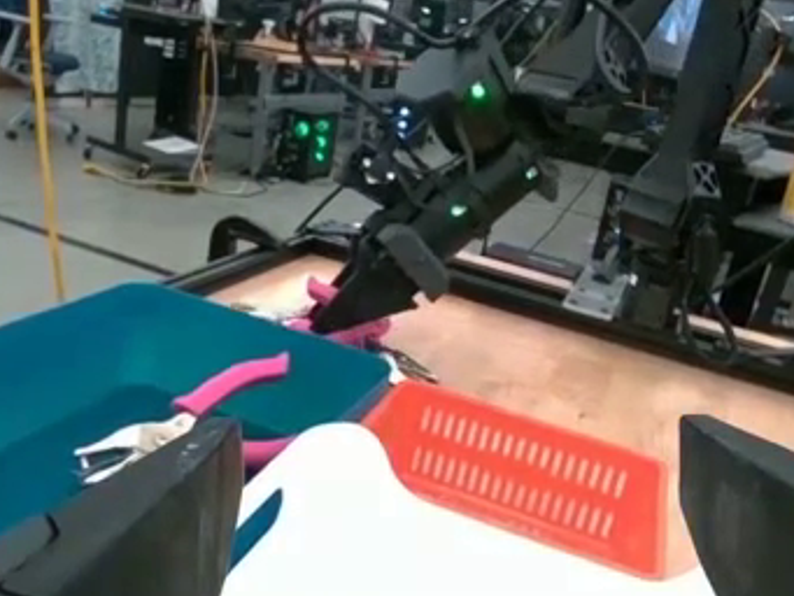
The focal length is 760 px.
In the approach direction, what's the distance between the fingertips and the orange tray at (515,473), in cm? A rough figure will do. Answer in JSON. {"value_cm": 29}
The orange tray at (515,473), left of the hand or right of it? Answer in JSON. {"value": "right"}
